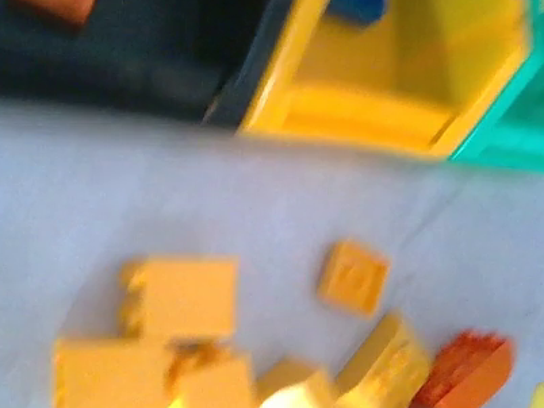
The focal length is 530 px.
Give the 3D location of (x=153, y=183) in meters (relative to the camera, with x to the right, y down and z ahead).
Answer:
(-0.054, -0.010, 0.241)

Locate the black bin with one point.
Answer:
(102, 47)

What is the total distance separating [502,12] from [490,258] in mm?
156

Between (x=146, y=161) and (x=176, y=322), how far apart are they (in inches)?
2.99

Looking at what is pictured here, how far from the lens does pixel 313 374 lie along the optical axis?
0.23 metres

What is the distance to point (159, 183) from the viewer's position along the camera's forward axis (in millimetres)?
242

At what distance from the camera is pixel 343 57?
292 millimetres

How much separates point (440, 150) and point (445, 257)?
77mm

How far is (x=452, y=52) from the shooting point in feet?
0.90

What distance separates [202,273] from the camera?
0.21 meters

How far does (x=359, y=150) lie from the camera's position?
11.73 inches

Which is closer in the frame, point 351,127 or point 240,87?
point 240,87

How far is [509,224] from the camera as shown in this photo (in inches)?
13.84

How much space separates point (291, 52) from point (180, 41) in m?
0.07

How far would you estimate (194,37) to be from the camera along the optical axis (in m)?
0.25

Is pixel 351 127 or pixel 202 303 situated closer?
pixel 202 303

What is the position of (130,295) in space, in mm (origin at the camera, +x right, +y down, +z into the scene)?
(-59, 38, 220)

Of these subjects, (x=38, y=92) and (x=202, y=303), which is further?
(x=202, y=303)
